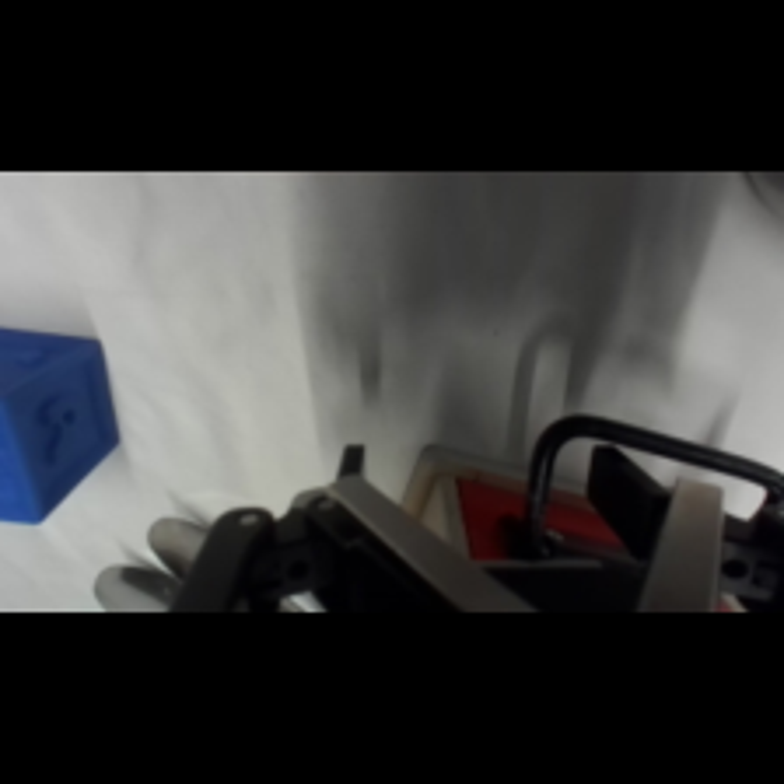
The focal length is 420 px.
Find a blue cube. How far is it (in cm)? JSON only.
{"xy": [47, 421], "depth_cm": 15.4}
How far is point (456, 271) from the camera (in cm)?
15.9
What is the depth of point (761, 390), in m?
0.18
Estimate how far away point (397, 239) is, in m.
0.15
